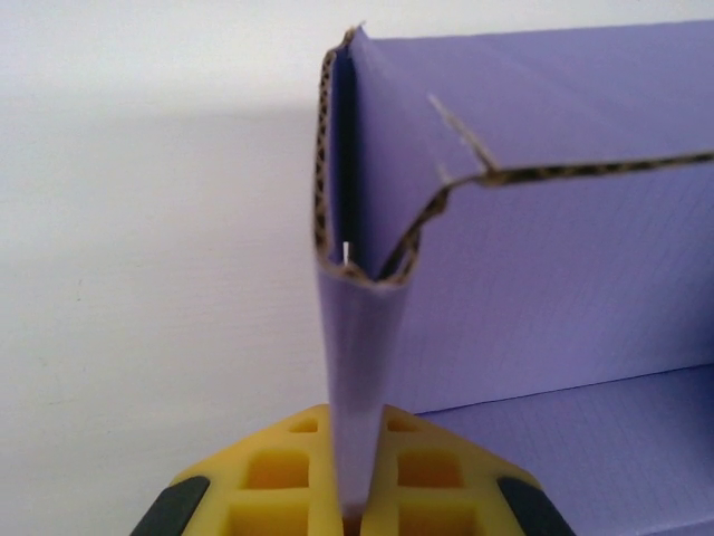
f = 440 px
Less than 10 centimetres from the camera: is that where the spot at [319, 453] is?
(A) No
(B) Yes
(B)
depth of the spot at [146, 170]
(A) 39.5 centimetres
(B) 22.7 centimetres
(B)
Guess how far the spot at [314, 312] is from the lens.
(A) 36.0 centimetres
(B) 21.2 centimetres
(B)
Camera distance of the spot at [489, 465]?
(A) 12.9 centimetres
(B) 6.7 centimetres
(B)
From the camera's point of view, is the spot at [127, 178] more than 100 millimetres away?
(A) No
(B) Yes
(B)
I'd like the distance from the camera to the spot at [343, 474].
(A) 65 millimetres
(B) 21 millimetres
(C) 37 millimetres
(A)
